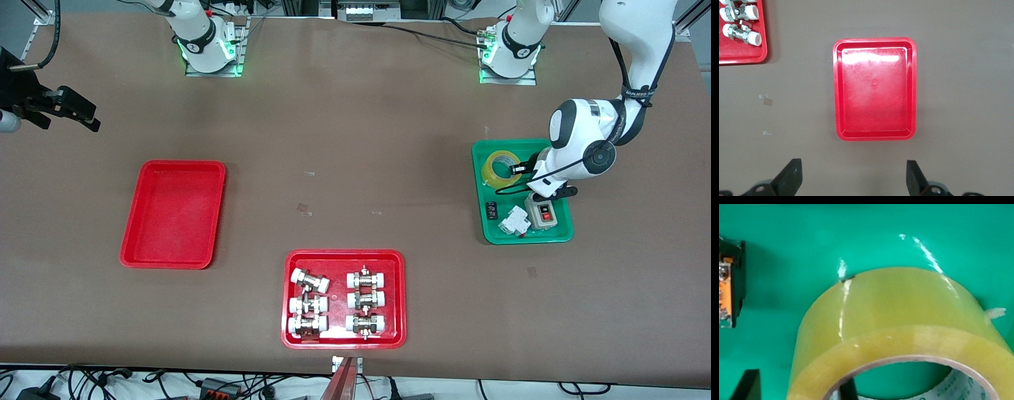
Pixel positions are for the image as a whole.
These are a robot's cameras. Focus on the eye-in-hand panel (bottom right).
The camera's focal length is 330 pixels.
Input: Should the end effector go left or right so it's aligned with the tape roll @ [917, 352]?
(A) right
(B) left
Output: (A) right
